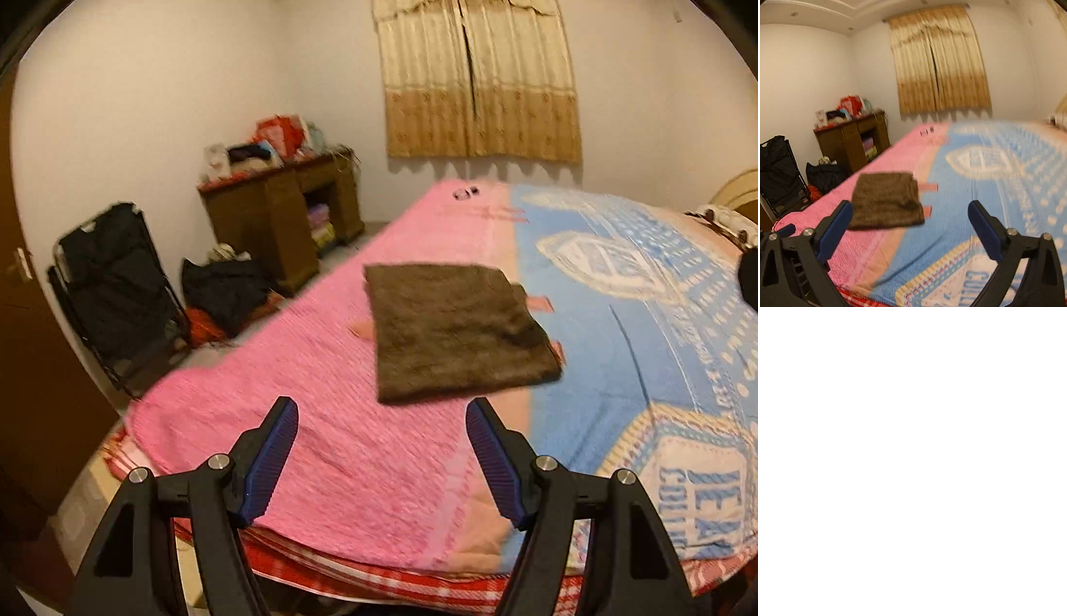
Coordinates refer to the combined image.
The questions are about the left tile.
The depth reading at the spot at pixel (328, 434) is 0.237 meters.
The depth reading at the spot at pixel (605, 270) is 0.433 meters.
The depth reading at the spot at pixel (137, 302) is 1.035 meters.
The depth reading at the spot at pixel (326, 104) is 1.996 meters.
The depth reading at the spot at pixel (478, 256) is 0.516 meters.
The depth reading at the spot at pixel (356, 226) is 2.364 meters.
